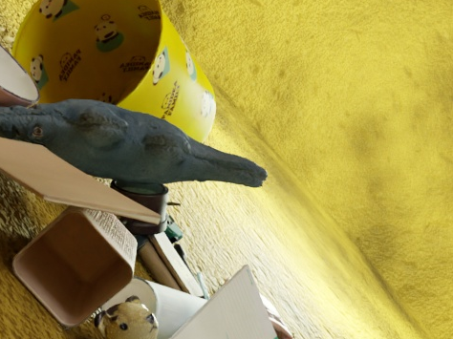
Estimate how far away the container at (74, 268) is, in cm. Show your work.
Opposite edges: (38, 300), (122, 223)
True size ≈ 11.3 cm
Size in pixels = sqrt((122 - 38)^2 + (300 - 223)^2) = 114 px
Focal length ≈ 880 px
Depth = focal length * true size / size in pixels = 880 * 11.3 / 114 = 87.2 cm
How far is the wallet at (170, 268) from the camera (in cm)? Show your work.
Opposite edges: (155, 235), (196, 296)
True size ≈ 9.6 cm
Size in pixels = sqrt((196 - 155)^2 + (296 - 235)^2) = 73 px
Depth = focal length * true size / size in pixels = 880 * 9.6 / 73 = 115.7 cm
